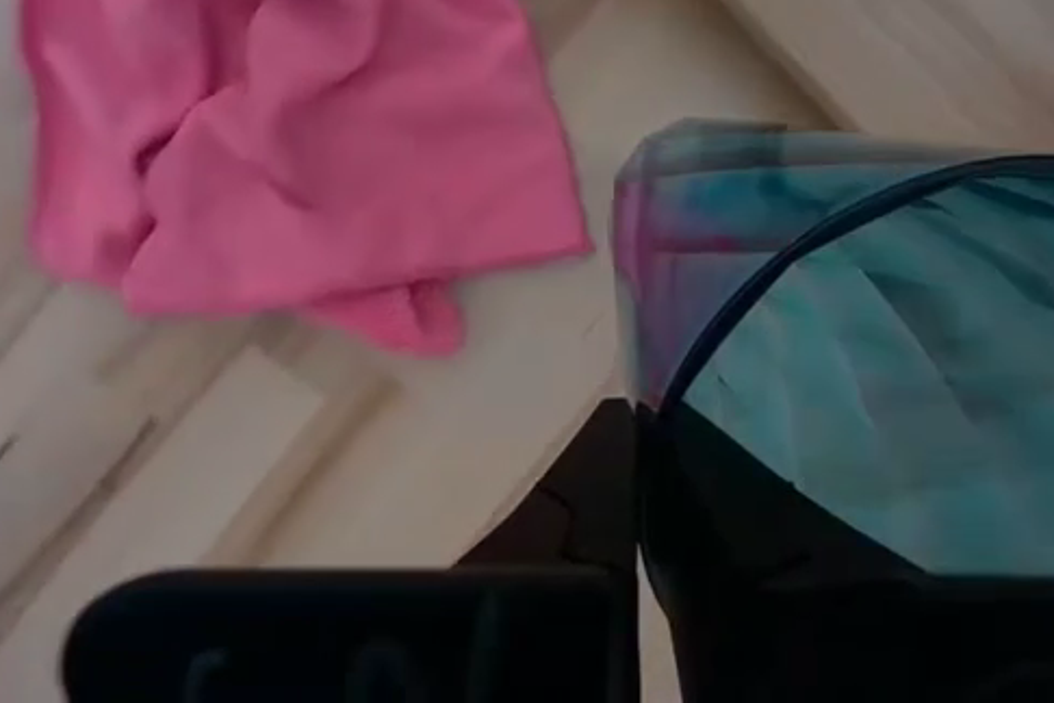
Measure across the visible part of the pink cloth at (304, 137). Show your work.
Physical size ≈ 20.2 cm
Edge pixels: (40, 137), (562, 137)
Size in pixels = 562 - 40 = 522 px
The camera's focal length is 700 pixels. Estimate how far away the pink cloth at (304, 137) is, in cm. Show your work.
Depth = focal length × physical size / size in pixels = 700 × 20.2 / 522 = 27.1 cm
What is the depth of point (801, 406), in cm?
14.1
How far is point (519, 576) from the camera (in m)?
0.037
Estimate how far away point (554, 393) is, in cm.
33.2
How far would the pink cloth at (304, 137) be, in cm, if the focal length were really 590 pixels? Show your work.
Depth = focal length × physical size / size in pixels = 590 × 20.2 / 522 = 22.8 cm
